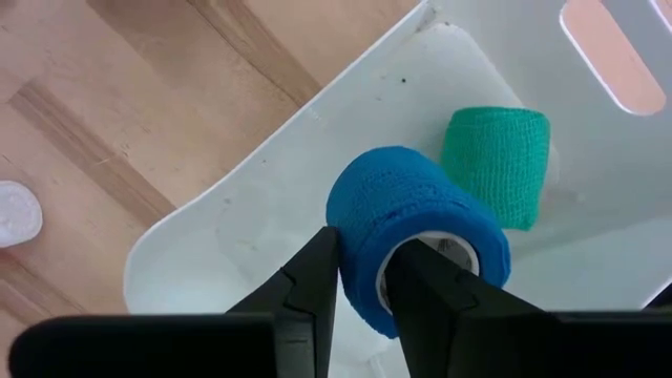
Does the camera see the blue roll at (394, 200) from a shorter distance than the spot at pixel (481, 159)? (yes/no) yes
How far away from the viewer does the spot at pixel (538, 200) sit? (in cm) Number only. 15.4
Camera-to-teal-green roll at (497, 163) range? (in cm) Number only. 14.8
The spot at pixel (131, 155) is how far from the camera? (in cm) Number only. 17.7
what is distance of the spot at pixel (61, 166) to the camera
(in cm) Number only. 17.4
